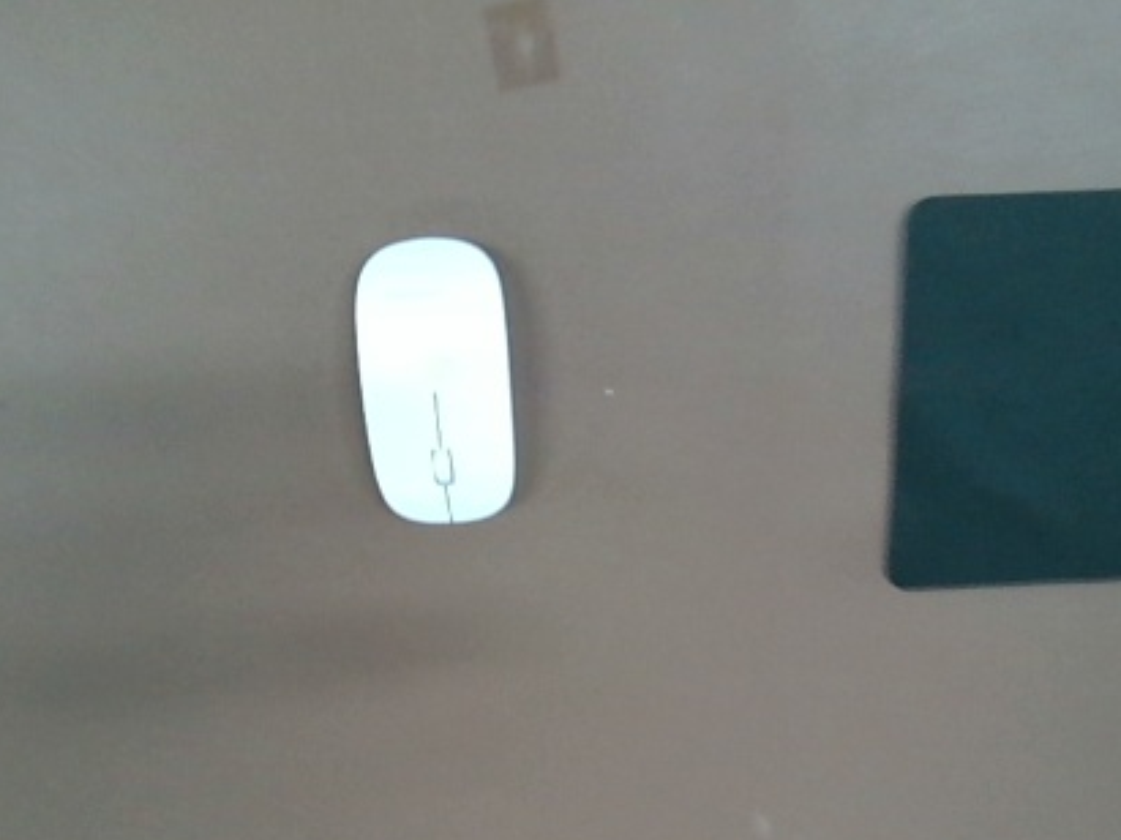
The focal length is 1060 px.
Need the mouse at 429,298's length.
I make the mouse at 429,298 about 4.5 inches.
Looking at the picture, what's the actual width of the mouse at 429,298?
Around 2.3 inches across.
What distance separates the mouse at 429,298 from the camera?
About 16.3 inches.
